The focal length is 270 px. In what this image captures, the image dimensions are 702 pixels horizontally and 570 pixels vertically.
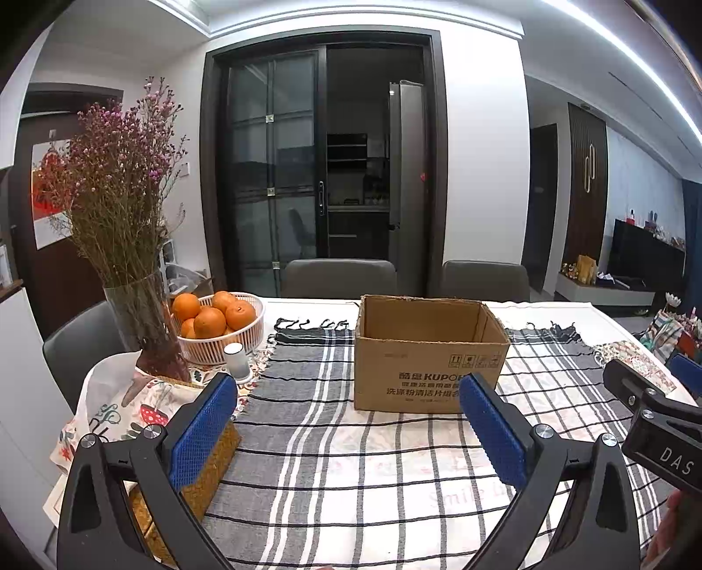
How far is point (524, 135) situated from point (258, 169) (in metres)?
1.75

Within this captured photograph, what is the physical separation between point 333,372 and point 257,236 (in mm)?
1464

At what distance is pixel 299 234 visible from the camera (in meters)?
1.72

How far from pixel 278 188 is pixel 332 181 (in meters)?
2.18

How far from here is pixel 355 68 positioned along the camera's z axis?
2.60 meters

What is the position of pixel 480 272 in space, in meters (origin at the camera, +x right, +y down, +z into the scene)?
(0.467, -0.092, 0.871)

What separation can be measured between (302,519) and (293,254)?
166.0 cm

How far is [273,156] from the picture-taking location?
1510 millimetres

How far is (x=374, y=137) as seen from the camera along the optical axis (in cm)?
312.7

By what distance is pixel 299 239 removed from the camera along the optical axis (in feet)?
5.67

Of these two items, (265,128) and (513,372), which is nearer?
(513,372)

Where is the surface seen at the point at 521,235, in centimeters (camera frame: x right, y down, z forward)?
(115.3, -41.7, 148.7)

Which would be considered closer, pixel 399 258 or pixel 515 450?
pixel 515 450

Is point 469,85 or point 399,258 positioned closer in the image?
point 469,85

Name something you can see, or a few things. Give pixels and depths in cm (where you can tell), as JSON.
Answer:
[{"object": "checked cloth", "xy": [334, 461], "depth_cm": 33.4}, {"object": "small white cylinder", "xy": [235, 362], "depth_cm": 46.8}, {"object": "cardboard box", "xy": [428, 355], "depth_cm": 36.0}, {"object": "woven brown mat", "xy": [206, 474]}]

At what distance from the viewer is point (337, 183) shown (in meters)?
3.56

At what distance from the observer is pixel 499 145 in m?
1.27

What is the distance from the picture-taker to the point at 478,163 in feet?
4.40
